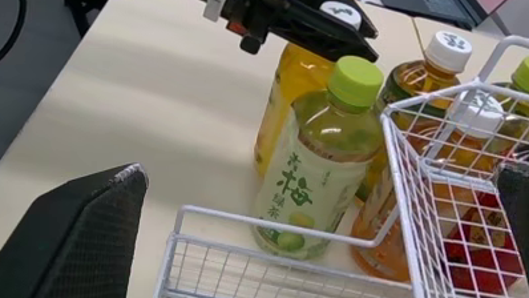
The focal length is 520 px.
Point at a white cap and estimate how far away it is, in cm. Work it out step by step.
Pixel: (449, 49)
Edge pixels: (431, 42), (468, 60)
Size in pixels = √((468 − 431)² + (60 − 42)²) = 41 px
Physical size ≈ 2.8 cm
Depth = focal length × physical size / size in pixels = 520 × 2.8 / 41 = 35.5 cm
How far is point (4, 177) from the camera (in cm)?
35.9
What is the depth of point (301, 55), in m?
0.354
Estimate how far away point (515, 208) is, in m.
0.098
